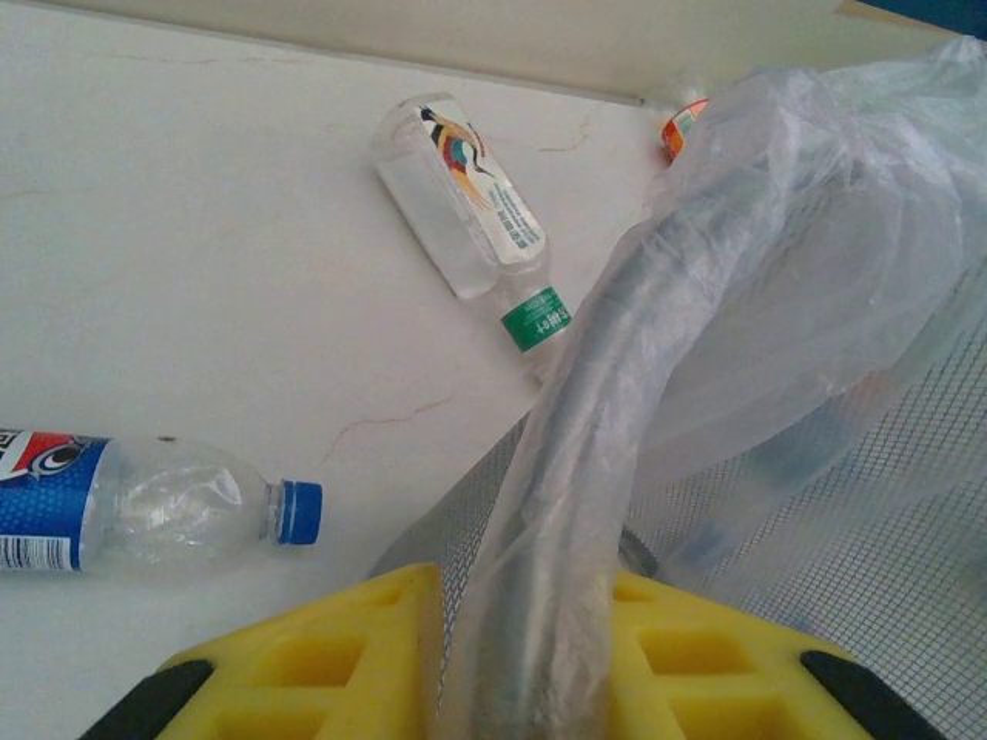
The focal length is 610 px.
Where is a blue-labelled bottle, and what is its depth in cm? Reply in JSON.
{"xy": [154, 509], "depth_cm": 25.9}
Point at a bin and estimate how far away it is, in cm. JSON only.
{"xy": [617, 355], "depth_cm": 8.6}
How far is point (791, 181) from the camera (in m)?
0.12
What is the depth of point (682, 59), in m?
0.58
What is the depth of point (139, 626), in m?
0.28
